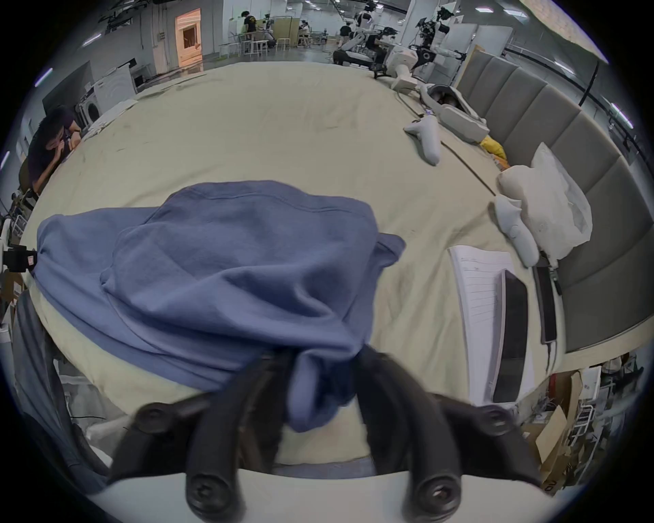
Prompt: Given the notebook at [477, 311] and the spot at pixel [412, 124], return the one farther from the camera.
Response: That's the spot at pixel [412, 124].

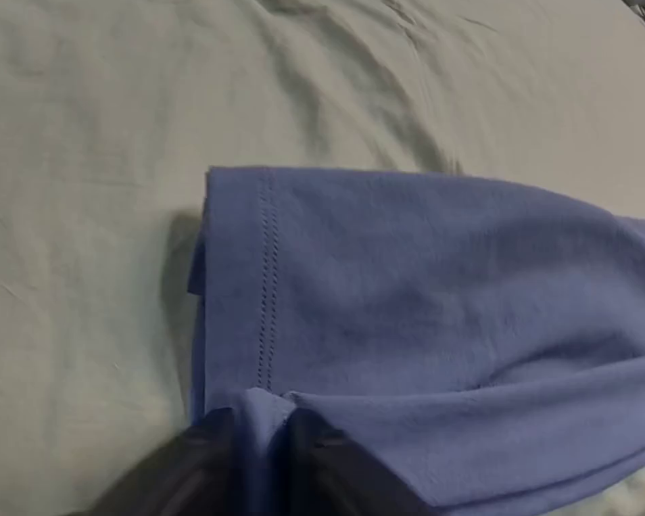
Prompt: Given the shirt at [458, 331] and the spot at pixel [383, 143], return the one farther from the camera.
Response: That's the spot at pixel [383, 143].

